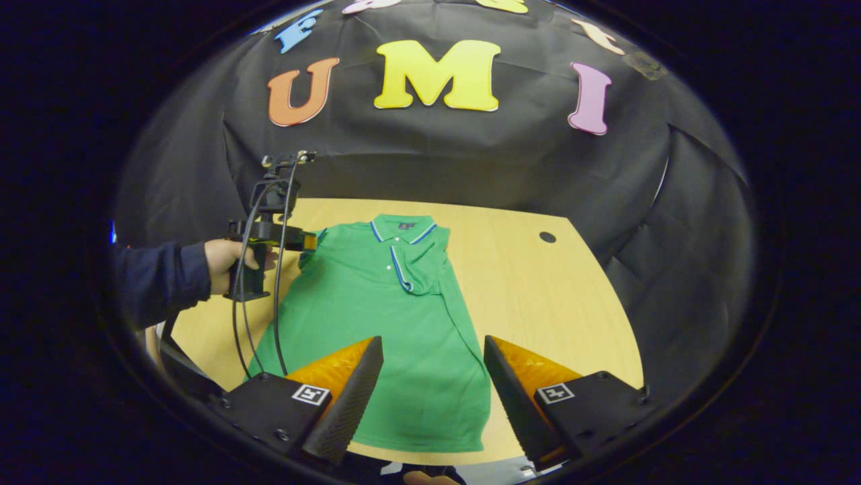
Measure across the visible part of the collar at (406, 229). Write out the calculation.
True size ~ 16.8 cm
Endpoints: (370, 228), (431, 230)
Size in pixels = sqrt((431 - 370)**2 + (230 - 228)**2) = 61 px
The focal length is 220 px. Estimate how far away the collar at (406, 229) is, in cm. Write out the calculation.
Distance from the camera = focal length * true size / size in pixels = 220 * 16.8 / 61 = 60.6 cm
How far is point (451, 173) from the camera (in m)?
0.621
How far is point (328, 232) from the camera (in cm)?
55.2
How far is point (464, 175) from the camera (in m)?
0.621
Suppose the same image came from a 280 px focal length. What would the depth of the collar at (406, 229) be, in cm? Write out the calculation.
Distance from the camera = focal length * true size / size in pixels = 280 * 16.8 / 61 = 77.1 cm
